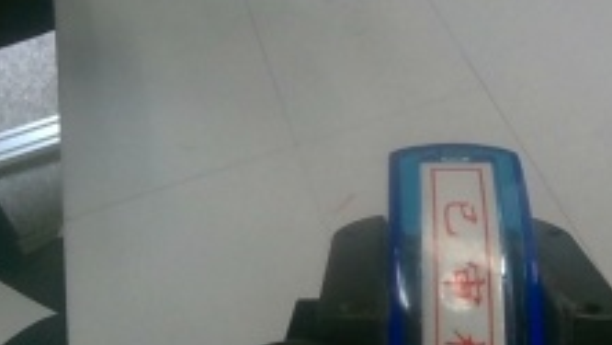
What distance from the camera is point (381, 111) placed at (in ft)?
0.923

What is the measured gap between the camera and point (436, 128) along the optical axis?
26.9cm

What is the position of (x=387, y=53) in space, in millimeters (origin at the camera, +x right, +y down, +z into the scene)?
(42, -59, 305)

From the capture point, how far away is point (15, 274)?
1.168 feet

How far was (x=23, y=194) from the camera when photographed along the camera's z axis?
1273mm

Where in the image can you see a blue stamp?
(467, 318)

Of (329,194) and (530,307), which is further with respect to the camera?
(329,194)

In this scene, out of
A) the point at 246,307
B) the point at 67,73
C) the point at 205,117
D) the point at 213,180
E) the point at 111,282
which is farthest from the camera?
the point at 67,73

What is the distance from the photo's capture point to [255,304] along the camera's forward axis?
0.233m

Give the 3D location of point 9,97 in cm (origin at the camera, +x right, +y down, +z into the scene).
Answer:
(-64.3, -15.8, 144.7)

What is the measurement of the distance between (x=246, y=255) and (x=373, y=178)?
0.063 meters

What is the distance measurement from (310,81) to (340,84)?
0.051 feet

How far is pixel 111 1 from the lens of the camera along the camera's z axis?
376 millimetres

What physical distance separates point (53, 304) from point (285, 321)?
0.513 ft

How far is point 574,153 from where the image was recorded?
0.245m

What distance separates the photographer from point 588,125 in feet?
0.828

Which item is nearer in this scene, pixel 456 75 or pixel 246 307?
pixel 246 307

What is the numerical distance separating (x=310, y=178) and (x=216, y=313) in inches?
2.79
